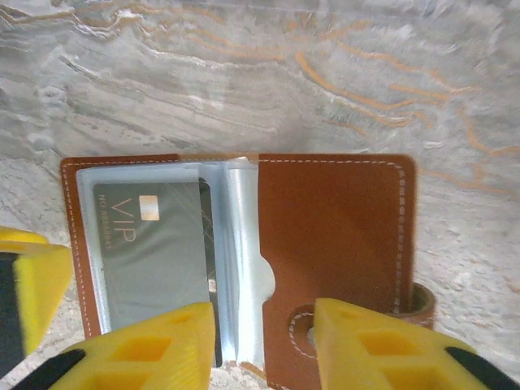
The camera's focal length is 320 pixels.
If the hand keeps moving straight where it points, how far until the fingertips are level with the grey card marked VIP near (x=146, y=260)?
45 mm

Please state the horizontal and vertical adjustment that aligns the gripper's axis with the orange-brown card holder near (x=333, y=236).
25 mm right; 10 mm up

Tell the distance of the fingers tips to the darker card near (x=206, y=268).
48 mm

